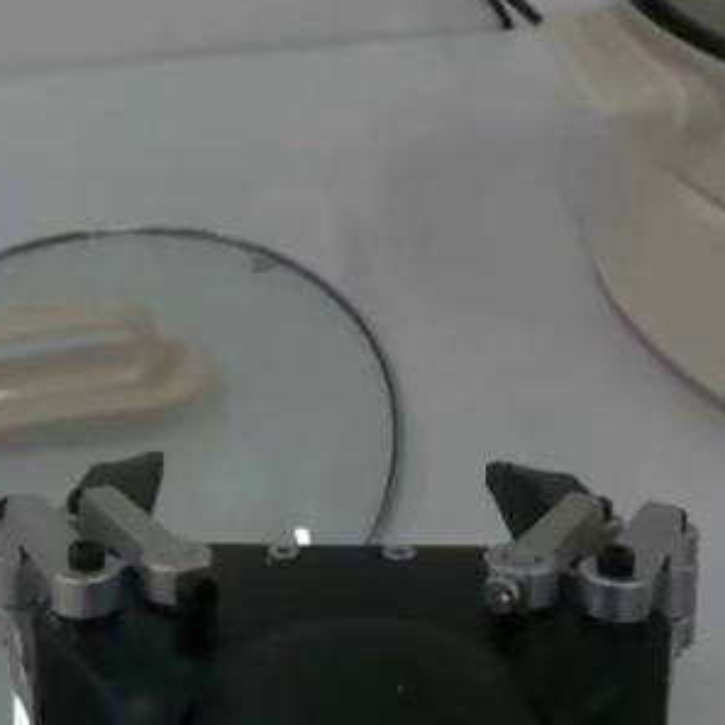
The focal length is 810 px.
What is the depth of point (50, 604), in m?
0.15
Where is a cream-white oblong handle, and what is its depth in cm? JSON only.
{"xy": [62, 362], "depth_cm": 32.5}
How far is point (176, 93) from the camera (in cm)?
59.7
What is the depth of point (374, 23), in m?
0.64
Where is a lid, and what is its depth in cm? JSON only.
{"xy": [111, 345], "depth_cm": 32.3}
